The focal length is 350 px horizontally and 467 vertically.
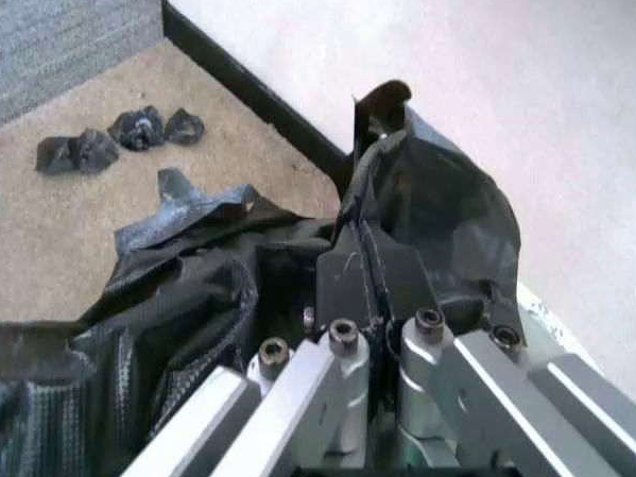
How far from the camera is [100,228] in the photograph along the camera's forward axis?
18.40 inches

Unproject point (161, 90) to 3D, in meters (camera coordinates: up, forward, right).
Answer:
(0.196, 0.609, -0.276)

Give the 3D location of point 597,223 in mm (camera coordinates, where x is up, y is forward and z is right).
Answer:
(13, 386, 320)

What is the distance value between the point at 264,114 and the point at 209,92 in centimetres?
10.9

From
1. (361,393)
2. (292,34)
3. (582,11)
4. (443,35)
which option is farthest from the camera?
(292,34)

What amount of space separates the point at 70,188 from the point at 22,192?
0.172ft

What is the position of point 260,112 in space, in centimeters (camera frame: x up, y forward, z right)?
(17.1, 62.4, -10.4)

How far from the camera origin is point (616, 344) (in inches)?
17.09

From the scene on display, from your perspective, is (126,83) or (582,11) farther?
(126,83)

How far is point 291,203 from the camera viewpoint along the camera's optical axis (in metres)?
0.565

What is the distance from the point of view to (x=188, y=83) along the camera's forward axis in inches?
24.93

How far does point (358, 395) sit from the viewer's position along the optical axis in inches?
3.50

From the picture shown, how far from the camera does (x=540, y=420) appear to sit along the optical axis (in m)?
0.061

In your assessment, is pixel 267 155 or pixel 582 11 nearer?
pixel 582 11

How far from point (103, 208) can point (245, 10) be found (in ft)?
1.024

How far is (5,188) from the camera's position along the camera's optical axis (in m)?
0.451

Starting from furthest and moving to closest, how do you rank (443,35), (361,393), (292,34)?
1. (292,34)
2. (443,35)
3. (361,393)

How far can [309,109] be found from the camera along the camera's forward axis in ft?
1.872

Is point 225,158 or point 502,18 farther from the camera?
point 225,158

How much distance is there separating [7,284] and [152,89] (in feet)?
1.044

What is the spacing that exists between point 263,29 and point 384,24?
211mm

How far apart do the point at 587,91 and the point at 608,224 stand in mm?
121

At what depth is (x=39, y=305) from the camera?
0.407 m
